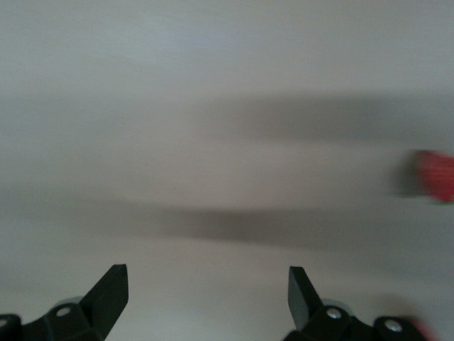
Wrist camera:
Prompt: does the tool need to go right to center on the blurred red berry at 434,175
Yes or no?
Response: Yes.

Prompt: Robot, how far forward along the gripper's axis is the blurred red berry at 434,175 from your fingertips? (Unit: centimetres) Digits only.
Response: 2.7

Prompt: Am I supposed to move up or down in my camera frame to point at the blurred red berry at 434,175?
Response: up

